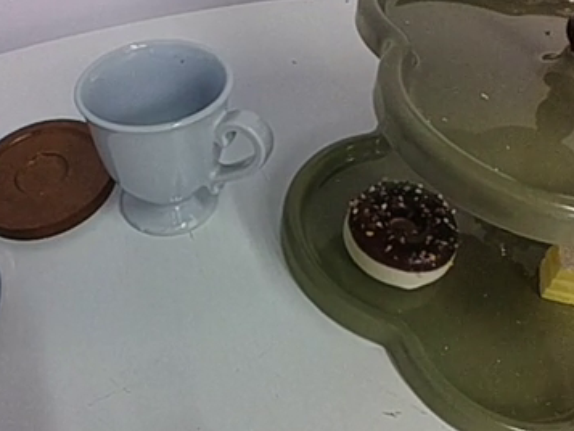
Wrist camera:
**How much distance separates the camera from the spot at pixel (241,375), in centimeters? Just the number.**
27.7

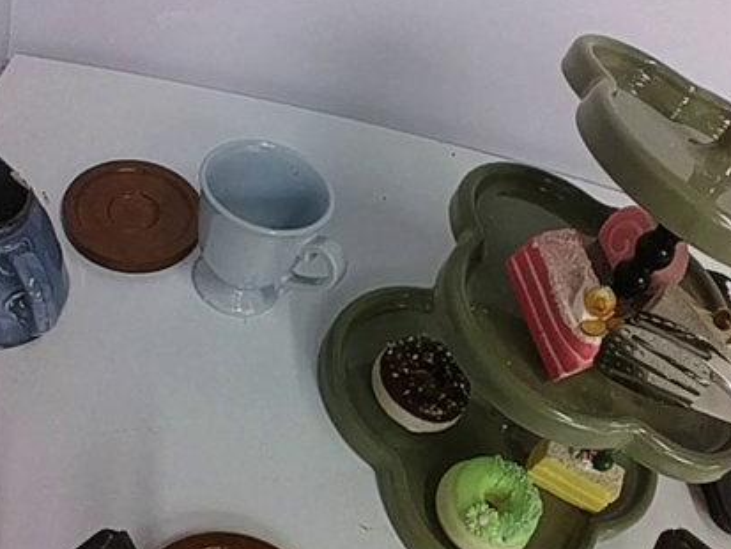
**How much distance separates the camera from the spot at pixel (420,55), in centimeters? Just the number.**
61.2

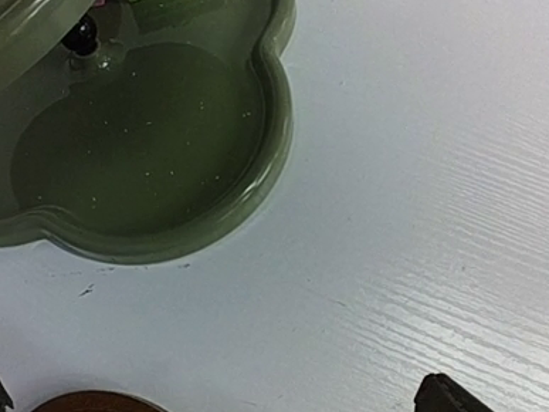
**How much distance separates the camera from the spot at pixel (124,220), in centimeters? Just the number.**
24.0

